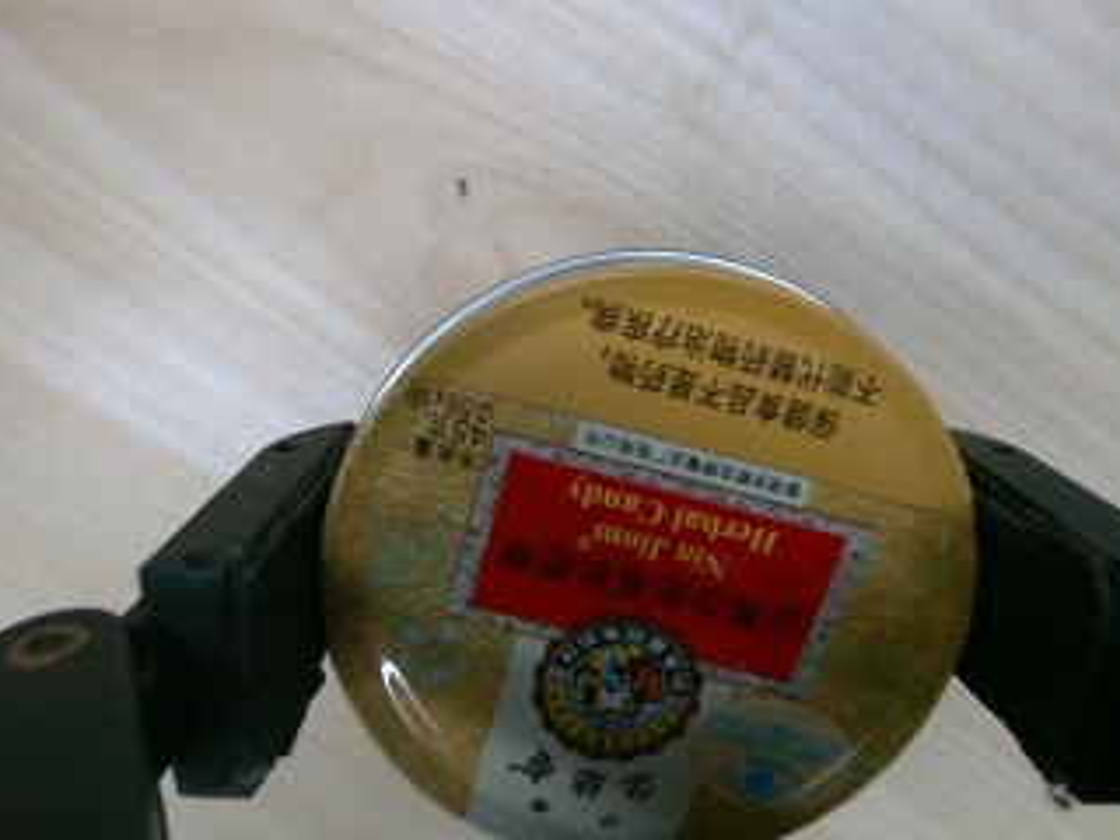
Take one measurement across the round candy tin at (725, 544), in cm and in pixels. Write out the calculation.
Actual size ≈ 5.9 cm
Endpoints: (327, 544), (971, 544)
Size in pixels = 971 - 327 = 644 px
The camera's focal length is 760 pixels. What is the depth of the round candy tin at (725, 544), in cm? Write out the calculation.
Depth = focal length × actual size / size in pixels = 760 × 5.9 / 644 = 7.0 cm
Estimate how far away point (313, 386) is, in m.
0.139
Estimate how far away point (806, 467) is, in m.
0.067
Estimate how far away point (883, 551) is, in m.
0.069
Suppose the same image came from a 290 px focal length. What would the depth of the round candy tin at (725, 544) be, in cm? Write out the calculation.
Depth = focal length × actual size / size in pixels = 290 × 5.9 / 644 = 2.7 cm
